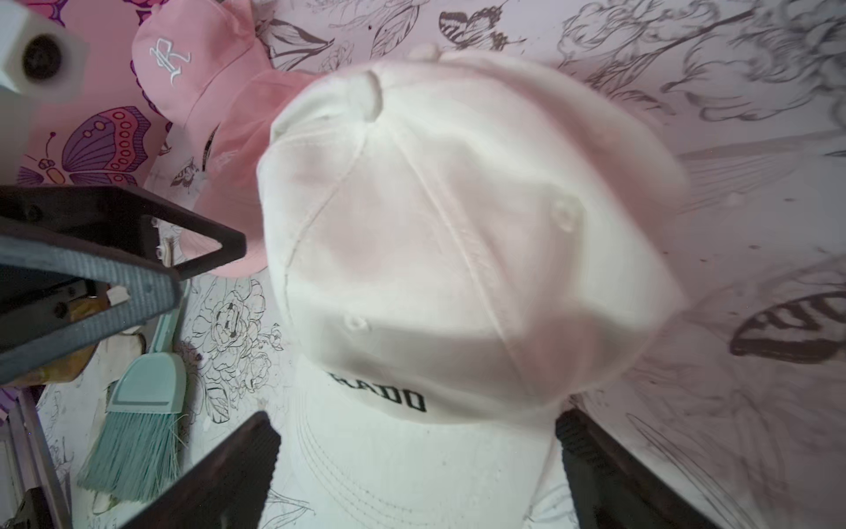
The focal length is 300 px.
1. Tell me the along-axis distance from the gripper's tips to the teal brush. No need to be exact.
approximately 9 cm
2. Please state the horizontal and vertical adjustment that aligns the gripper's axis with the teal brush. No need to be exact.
left: 25 cm; down: 18 cm
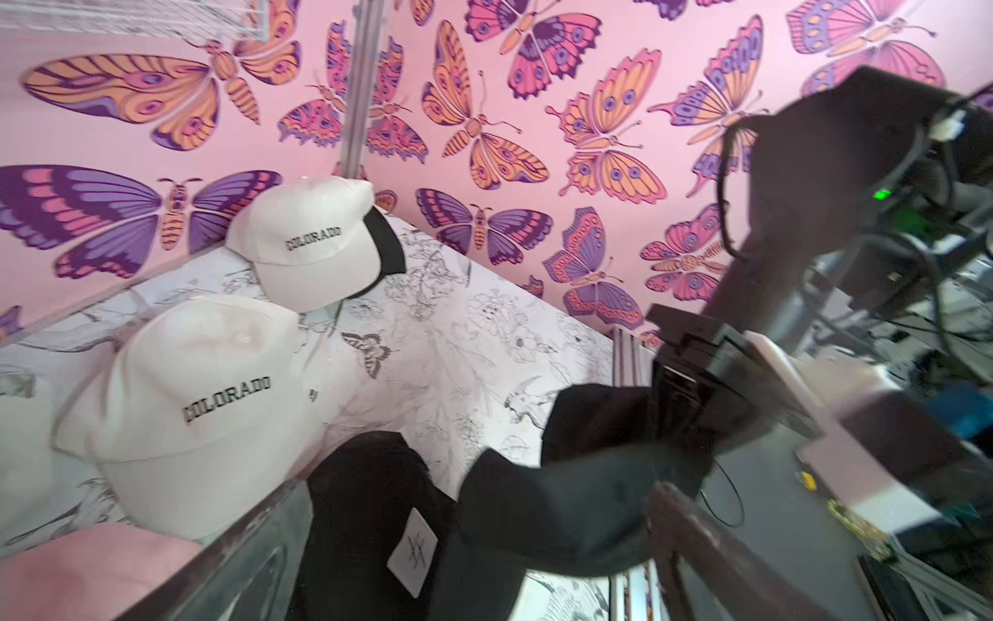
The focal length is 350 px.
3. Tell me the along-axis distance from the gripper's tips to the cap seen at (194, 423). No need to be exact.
approximately 20 cm
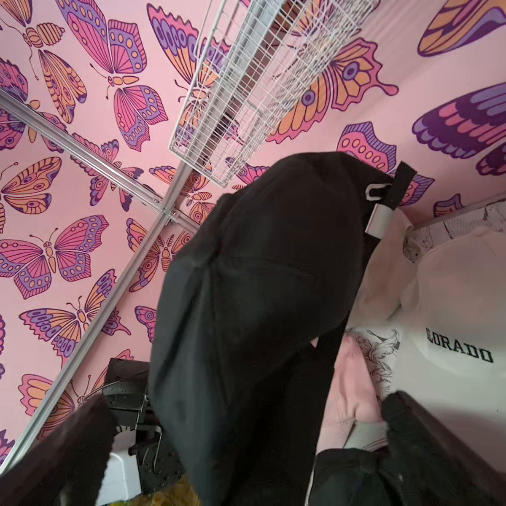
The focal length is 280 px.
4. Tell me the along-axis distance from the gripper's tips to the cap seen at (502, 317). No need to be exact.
approximately 14 cm
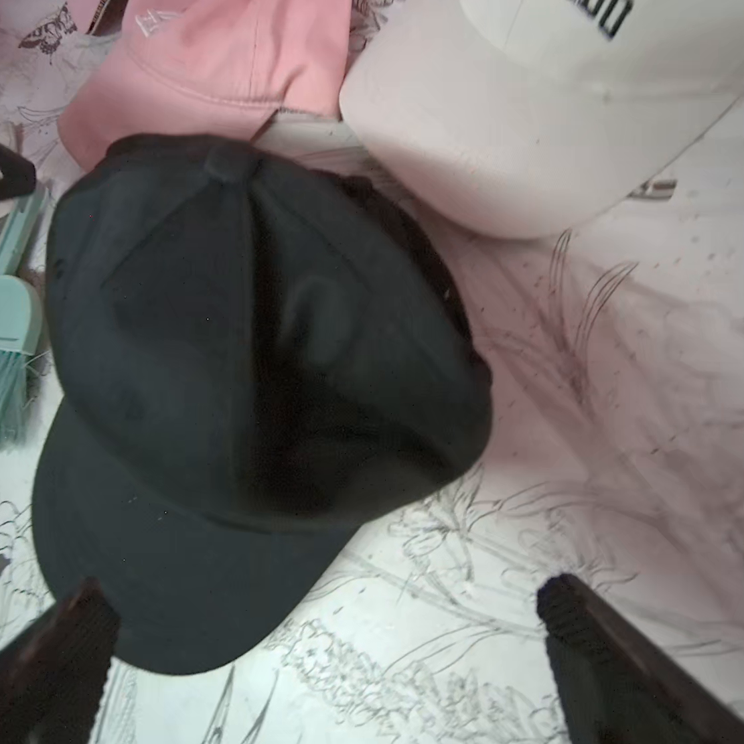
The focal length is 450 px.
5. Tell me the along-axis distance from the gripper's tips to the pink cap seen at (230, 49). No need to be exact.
approximately 25 cm
